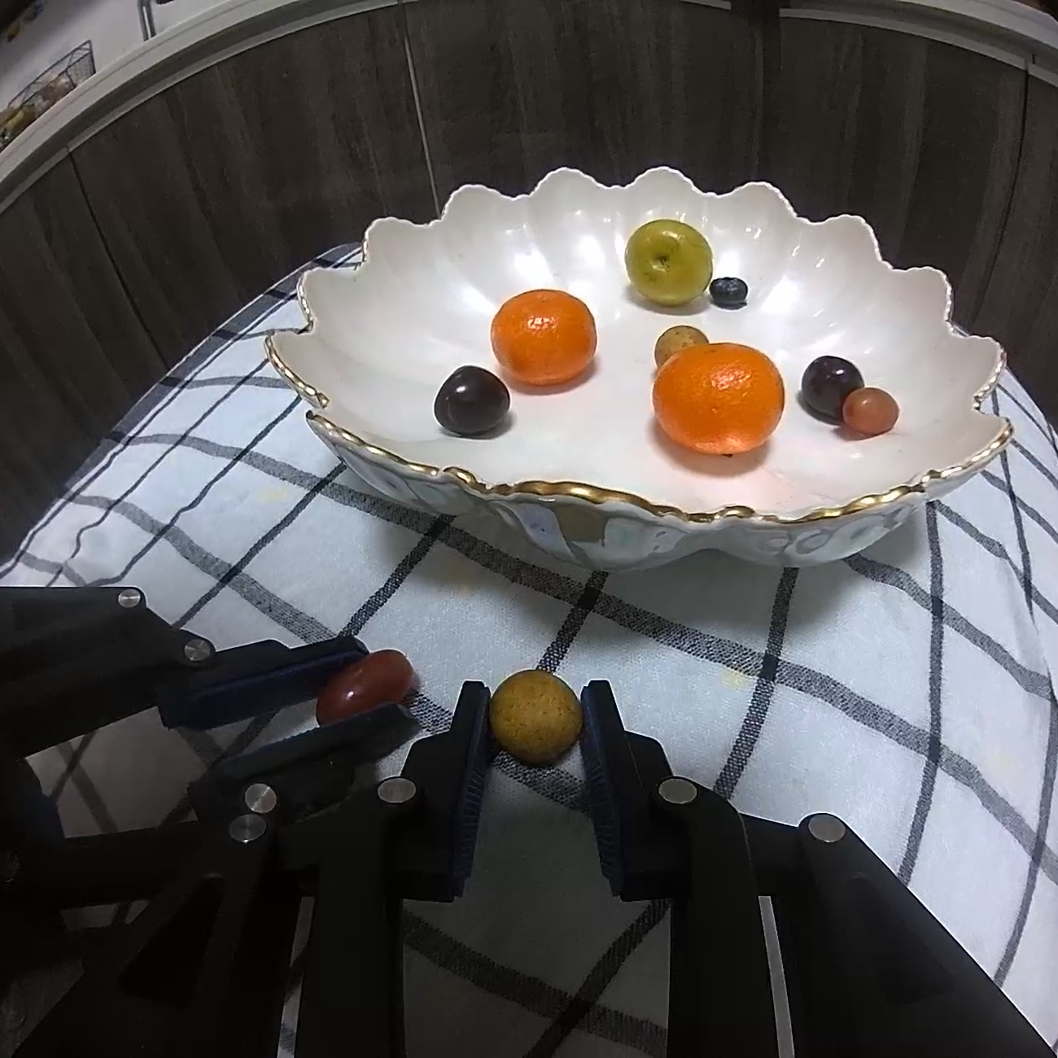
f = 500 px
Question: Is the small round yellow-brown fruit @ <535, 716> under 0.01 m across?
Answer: Nope

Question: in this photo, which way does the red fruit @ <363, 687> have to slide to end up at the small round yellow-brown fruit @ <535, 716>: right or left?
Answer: Right

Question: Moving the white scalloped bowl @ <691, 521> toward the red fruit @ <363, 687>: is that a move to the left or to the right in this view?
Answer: Left

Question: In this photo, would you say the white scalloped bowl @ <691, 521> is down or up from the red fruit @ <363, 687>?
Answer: Up

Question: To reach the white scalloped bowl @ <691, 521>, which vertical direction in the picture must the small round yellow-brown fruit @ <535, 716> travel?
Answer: Up

